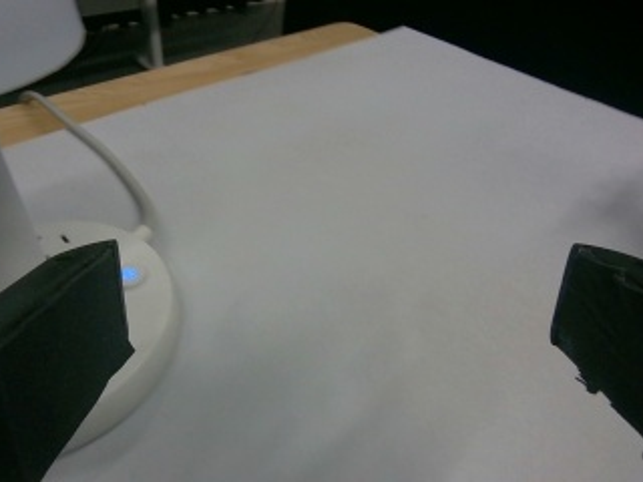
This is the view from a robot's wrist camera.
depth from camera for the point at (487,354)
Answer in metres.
about 0.238 m
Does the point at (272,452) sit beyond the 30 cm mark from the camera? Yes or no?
no
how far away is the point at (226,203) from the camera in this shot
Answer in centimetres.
about 29.4 cm
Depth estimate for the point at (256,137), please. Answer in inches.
about 14.0 in
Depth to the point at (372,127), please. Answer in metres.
about 0.393 m
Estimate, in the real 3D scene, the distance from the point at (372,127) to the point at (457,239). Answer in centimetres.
about 14.5 cm
